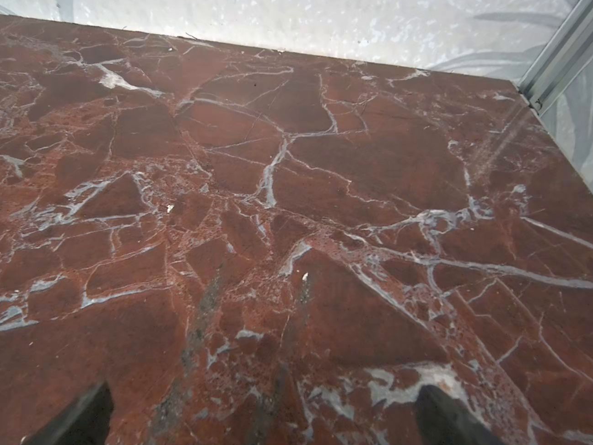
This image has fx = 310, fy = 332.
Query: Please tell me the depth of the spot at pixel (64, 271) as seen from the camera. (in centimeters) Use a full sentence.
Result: The spot at pixel (64, 271) appears at a camera distance of 16.8 cm.
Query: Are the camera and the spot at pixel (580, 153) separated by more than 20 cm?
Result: yes
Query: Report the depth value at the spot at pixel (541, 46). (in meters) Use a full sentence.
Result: The distance from the camera to the spot at pixel (541, 46) is 0.415 m.
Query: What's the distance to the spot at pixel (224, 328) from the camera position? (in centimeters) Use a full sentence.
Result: In camera coordinates, the spot at pixel (224, 328) has a depth of 16.8 cm.
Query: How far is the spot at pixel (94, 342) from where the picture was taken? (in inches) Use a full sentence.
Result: The spot at pixel (94, 342) sits 5.9 in from the camera.
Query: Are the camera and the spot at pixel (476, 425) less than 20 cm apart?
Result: yes
